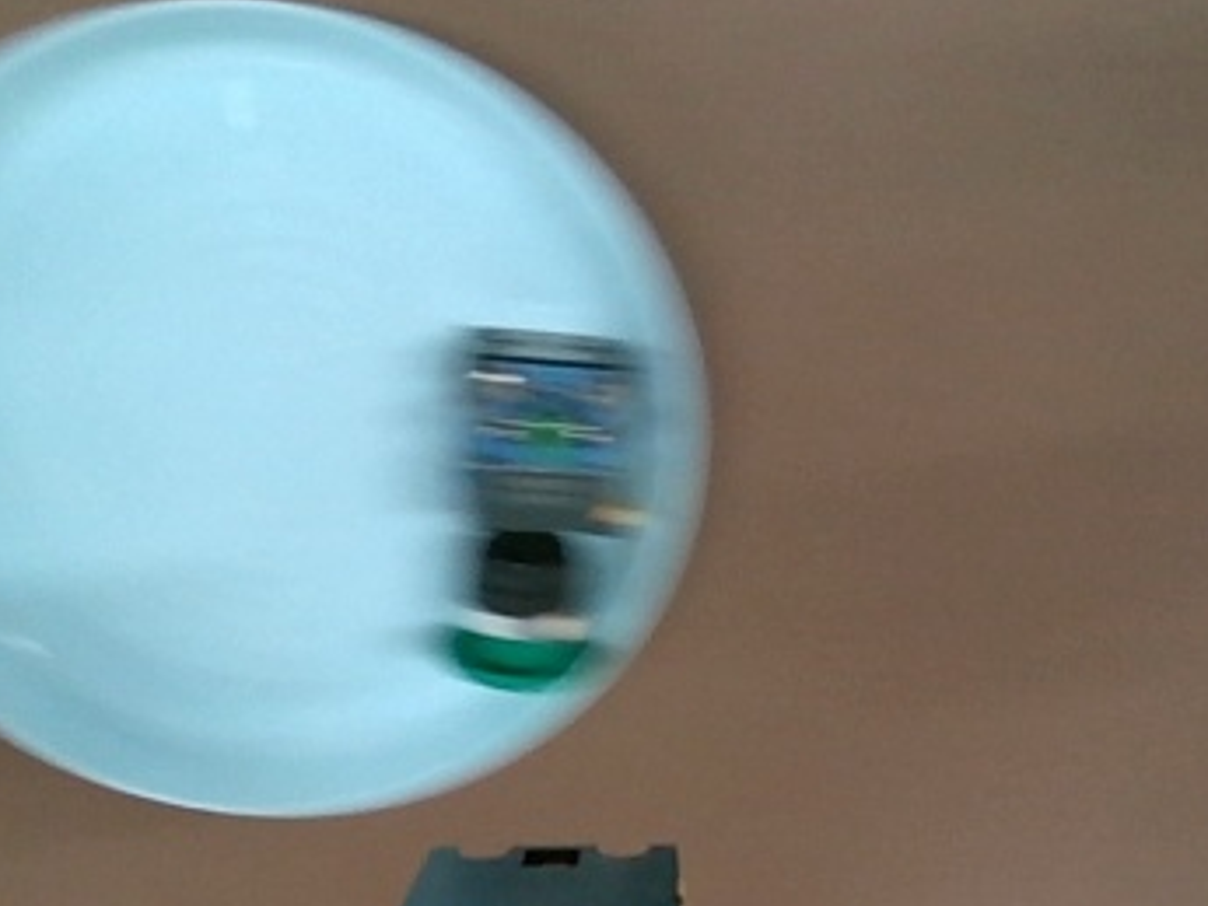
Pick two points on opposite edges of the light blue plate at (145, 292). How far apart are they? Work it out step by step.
True size ≈ 18.2 cm
Edge pixels: (248, 1), (248, 813)
Size in the image = 813 - 1 = 812 px
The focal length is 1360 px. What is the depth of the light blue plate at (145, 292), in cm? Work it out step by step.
Depth = focal length × true size / size in the image = 1360 × 18.2 / 812 = 30.5 cm
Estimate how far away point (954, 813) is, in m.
0.392
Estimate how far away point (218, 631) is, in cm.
32.4
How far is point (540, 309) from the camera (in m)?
0.303
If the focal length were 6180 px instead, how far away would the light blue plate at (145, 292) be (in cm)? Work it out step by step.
Depth = focal length × true size / size in the image = 6180 × 18.2 / 812 = 138.5 cm
